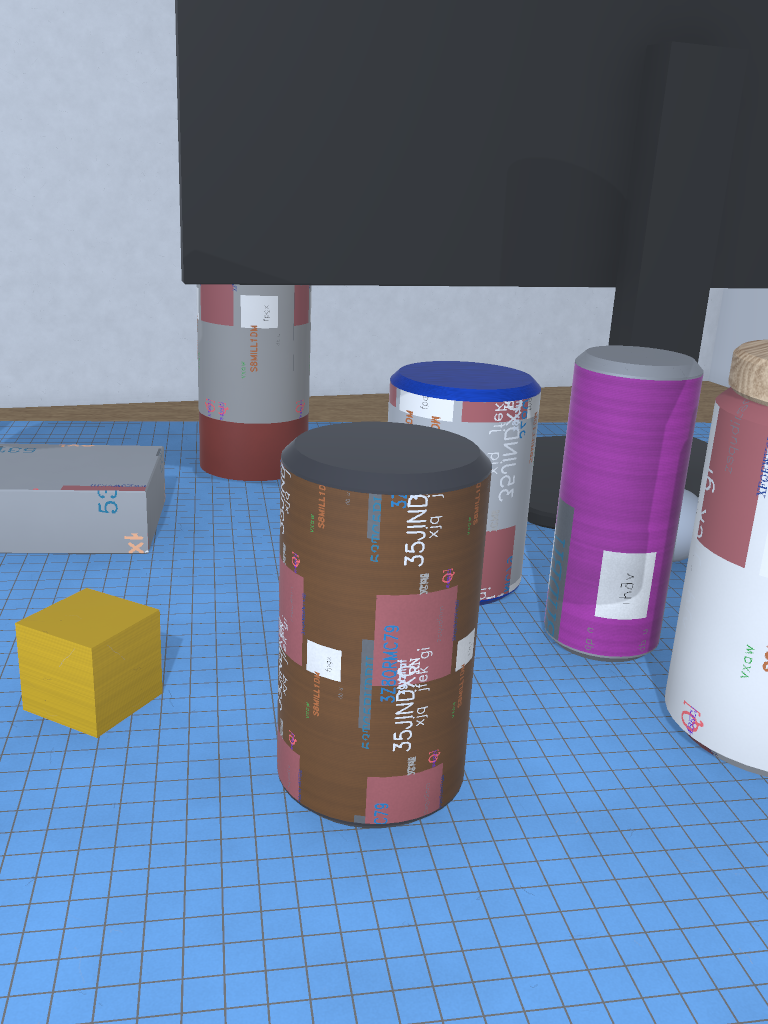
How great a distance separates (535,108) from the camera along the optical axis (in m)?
0.567

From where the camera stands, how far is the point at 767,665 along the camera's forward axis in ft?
1.089

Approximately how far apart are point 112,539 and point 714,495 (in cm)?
31.5

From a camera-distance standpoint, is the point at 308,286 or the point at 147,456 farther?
the point at 308,286

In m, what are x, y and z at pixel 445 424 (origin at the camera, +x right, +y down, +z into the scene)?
(0.028, -0.040, 0.439)

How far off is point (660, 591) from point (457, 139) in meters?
0.299

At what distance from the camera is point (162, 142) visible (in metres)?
3.374

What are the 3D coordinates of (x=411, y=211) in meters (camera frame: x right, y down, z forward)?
(0.016, -0.178, 0.563)

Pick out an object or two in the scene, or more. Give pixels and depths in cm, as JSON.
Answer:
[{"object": "can", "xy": [378, 618], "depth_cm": 28.1}]

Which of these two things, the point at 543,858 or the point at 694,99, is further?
the point at 694,99

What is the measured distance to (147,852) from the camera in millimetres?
296

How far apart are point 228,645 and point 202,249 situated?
9.19 inches

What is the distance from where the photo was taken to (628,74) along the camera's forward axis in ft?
1.902

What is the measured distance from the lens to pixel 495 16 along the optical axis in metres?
0.541

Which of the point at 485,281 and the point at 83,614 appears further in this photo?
the point at 485,281

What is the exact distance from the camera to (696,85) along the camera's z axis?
569mm

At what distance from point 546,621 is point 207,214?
11.32 inches

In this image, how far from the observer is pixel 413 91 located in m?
0.540
